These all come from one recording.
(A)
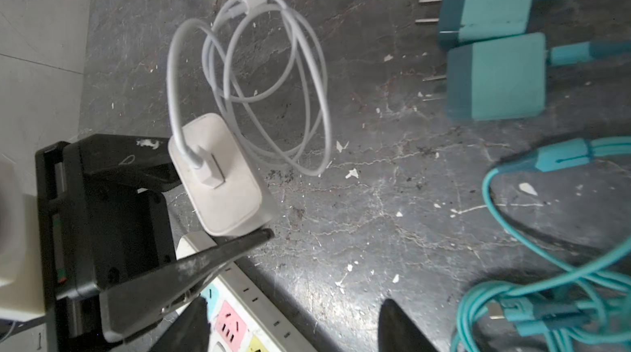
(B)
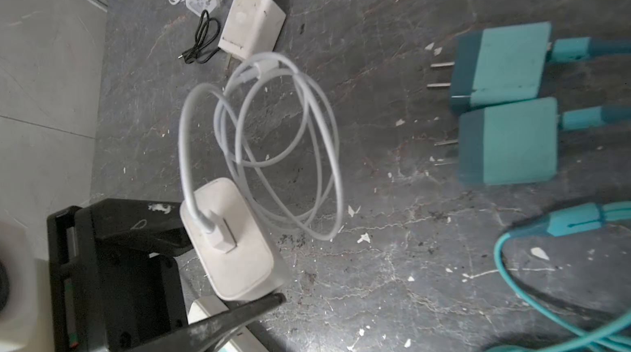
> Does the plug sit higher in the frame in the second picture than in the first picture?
no
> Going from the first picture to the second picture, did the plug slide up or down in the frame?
down
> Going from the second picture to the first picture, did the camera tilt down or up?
down
